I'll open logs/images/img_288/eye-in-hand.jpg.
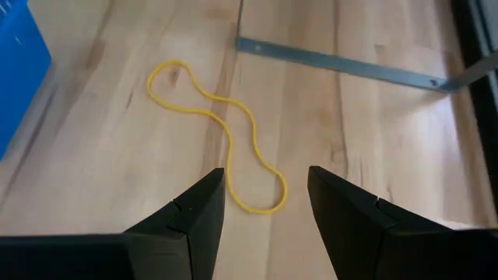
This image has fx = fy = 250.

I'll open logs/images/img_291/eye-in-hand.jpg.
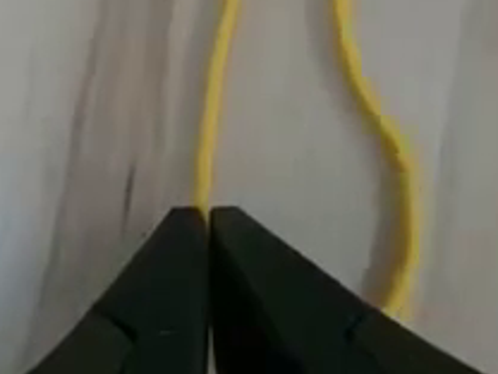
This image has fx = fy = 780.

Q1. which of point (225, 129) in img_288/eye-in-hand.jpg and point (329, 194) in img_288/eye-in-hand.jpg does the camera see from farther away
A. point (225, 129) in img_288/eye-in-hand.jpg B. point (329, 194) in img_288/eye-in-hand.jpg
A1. A. point (225, 129) in img_288/eye-in-hand.jpg

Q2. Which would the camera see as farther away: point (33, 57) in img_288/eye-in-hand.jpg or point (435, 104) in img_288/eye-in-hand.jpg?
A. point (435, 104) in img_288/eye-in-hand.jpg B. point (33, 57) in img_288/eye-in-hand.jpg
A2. A. point (435, 104) in img_288/eye-in-hand.jpg

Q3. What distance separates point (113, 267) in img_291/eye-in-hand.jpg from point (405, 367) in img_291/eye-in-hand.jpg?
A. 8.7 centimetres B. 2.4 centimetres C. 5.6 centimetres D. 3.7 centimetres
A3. C. 5.6 centimetres

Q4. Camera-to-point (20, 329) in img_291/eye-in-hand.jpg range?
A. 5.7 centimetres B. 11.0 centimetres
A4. B. 11.0 centimetres

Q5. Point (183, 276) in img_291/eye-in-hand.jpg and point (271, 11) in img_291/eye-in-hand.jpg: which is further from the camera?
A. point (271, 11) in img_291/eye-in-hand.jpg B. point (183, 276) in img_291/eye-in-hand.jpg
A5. A. point (271, 11) in img_291/eye-in-hand.jpg

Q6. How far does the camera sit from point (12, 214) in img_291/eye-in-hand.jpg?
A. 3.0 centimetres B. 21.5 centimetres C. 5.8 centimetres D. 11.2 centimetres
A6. D. 11.2 centimetres

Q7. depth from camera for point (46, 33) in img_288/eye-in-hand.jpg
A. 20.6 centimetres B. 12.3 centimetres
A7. A. 20.6 centimetres

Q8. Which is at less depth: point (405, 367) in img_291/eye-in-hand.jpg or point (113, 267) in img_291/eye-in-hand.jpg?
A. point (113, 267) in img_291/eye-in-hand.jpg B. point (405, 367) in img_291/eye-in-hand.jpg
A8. B. point (405, 367) in img_291/eye-in-hand.jpg

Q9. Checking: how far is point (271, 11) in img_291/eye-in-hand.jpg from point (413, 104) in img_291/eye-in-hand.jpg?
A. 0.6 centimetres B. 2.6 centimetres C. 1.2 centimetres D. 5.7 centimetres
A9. B. 2.6 centimetres

